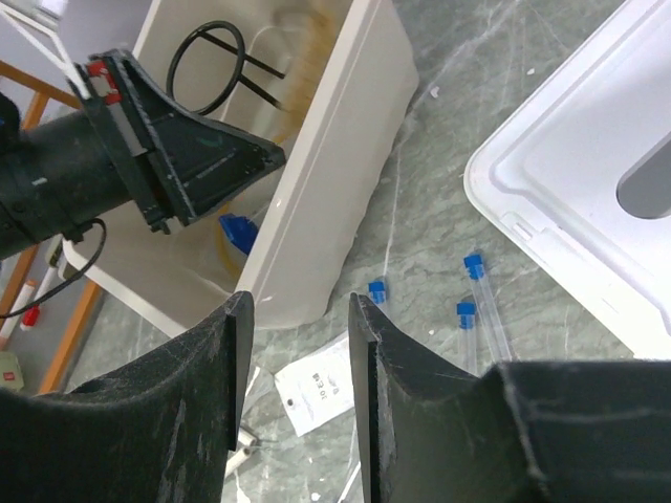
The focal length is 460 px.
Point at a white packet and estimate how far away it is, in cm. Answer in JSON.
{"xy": [315, 387], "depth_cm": 39.9}
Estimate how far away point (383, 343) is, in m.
0.10
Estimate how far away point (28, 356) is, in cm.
61.2
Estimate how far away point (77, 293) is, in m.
0.59
